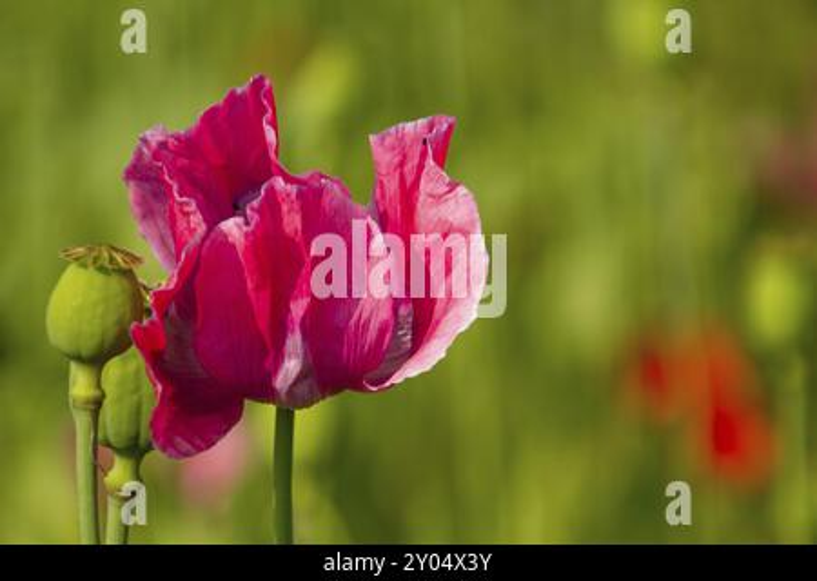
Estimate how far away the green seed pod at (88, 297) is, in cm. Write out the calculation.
Edge pixels: (94, 244), (94, 364)
Physical size ≈ 2.9 cm
Size in the image = 364 - 244 = 120 px
Focal length ≈ 4180 px
Distance = focal length · physical size / size in the image = 4180 · 2.9 / 120 = 101.0 cm
